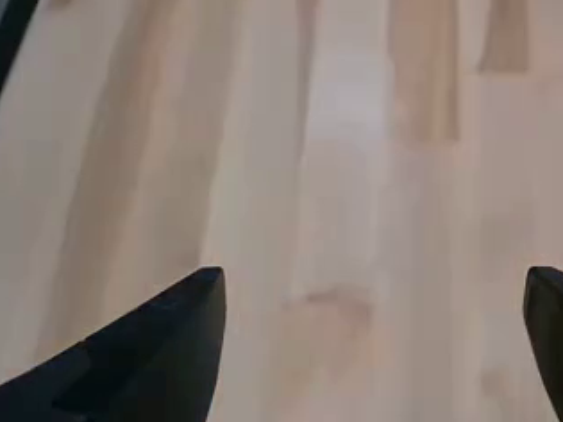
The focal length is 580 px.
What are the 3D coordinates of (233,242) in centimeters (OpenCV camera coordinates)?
(-2.4, 1.6, 30.4)

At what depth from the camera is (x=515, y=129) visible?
309 mm

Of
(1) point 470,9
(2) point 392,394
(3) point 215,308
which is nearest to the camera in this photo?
(3) point 215,308

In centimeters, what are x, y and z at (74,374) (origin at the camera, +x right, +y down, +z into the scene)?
(-2.3, 1.9, 6.9)

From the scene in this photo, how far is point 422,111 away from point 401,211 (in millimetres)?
64

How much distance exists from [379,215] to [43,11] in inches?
10.31

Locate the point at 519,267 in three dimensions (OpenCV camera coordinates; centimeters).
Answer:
(11.7, 2.8, 27.7)

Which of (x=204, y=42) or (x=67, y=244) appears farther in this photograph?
(x=204, y=42)

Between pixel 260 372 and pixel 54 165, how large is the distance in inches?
6.59

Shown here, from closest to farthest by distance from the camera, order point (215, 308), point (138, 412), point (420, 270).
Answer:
point (138, 412) → point (215, 308) → point (420, 270)

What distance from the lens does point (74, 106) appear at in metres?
0.355

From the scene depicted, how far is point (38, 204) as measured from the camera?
1.077ft

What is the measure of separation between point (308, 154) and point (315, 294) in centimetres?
7.9

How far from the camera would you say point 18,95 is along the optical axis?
36.3 centimetres

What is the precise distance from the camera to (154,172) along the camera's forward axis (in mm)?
327

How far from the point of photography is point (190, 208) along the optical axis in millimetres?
315

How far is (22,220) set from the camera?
1.068ft

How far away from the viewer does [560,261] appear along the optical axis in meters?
0.275

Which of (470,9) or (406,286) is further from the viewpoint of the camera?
(470,9)

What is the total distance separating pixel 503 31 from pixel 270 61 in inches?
5.58

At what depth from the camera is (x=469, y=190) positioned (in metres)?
0.298

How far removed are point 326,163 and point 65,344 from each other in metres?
0.159

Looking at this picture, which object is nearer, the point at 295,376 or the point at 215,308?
the point at 215,308
